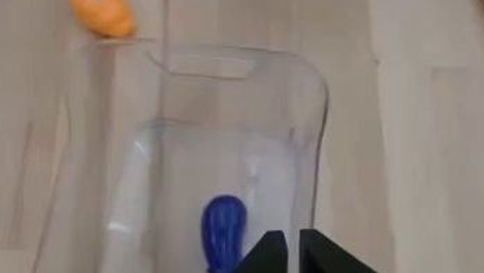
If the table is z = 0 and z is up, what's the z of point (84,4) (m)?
roughly 0.023 m
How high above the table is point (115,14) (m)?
roughly 0.020 m
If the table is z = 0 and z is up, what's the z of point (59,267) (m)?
roughly 0.000 m
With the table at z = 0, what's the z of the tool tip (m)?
roughly 0.215 m
